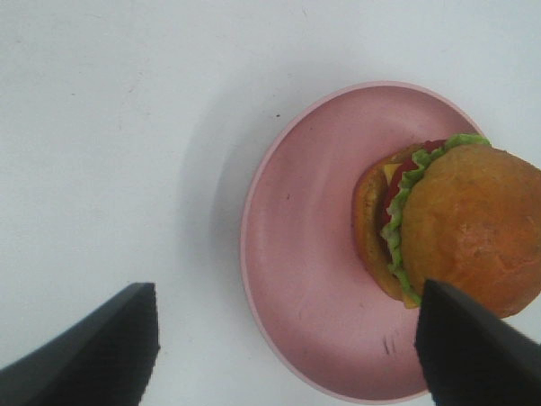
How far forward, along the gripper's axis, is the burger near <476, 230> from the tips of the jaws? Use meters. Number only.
0.107
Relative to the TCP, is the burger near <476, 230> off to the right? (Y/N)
Y
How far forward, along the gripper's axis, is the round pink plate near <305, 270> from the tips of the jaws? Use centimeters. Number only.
15.6
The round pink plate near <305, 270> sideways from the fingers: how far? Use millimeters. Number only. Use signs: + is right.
+15
